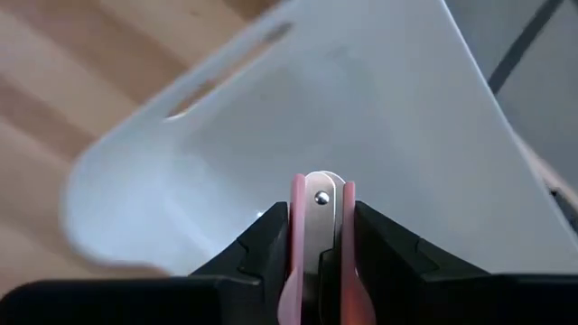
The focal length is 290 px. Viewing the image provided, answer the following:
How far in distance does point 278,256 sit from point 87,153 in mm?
126

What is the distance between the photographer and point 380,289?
77 mm

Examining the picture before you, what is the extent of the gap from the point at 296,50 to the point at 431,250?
13.2cm

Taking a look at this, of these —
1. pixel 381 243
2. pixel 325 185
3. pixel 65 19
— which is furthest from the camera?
pixel 65 19

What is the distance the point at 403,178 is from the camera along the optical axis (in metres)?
0.182

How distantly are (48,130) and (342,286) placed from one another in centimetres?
15.5

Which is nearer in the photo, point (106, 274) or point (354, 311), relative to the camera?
point (354, 311)

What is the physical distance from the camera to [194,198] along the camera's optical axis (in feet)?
0.521

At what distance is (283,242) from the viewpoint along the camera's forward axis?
0.085 m

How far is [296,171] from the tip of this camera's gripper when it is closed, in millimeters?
64

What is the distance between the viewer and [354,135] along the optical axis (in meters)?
0.174

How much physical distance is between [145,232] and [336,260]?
0.376 ft

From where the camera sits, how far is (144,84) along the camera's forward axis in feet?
0.493

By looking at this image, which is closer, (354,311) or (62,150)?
(354,311)

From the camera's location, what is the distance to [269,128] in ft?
0.540

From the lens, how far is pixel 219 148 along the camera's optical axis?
160mm

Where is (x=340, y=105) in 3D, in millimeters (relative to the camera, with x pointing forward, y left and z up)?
(170, -27, 33)

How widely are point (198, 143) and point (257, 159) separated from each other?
33 mm

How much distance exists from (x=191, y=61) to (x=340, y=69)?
0.266ft

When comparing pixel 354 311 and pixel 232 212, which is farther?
pixel 232 212

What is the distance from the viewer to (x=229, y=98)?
16.0 centimetres

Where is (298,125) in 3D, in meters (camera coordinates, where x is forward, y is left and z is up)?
(0.167, -0.002, 0.021)

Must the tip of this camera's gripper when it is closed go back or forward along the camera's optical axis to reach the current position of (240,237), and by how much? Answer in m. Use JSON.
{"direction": "back", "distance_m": 0.033}

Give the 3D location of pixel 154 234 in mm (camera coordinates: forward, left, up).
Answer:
(158, 76, -39)

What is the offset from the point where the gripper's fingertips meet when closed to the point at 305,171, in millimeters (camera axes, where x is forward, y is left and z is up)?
(63, 4, 13)

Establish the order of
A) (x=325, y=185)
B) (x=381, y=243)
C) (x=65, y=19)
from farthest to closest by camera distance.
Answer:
(x=65, y=19) → (x=325, y=185) → (x=381, y=243)

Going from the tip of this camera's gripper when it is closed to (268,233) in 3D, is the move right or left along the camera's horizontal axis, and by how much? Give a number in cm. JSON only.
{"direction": "left", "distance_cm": 1.7}
